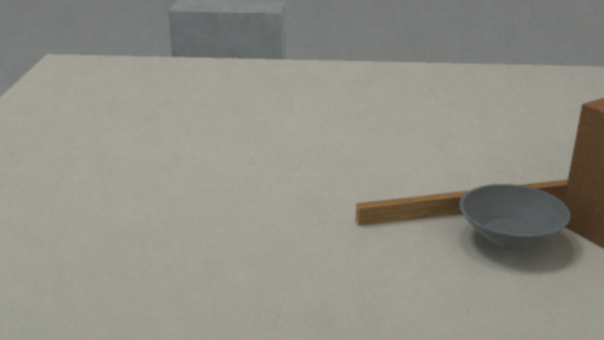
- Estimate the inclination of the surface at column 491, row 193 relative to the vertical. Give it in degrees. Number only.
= 37
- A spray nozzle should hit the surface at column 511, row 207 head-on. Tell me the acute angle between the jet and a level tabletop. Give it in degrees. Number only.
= 45
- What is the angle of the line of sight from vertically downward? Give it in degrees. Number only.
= 64
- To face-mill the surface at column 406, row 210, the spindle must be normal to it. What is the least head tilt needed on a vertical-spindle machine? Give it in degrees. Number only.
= 89
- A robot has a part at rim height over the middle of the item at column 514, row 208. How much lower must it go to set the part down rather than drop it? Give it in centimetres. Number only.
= 2.4
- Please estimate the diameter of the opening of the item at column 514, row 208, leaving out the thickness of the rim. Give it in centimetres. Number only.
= 9.1
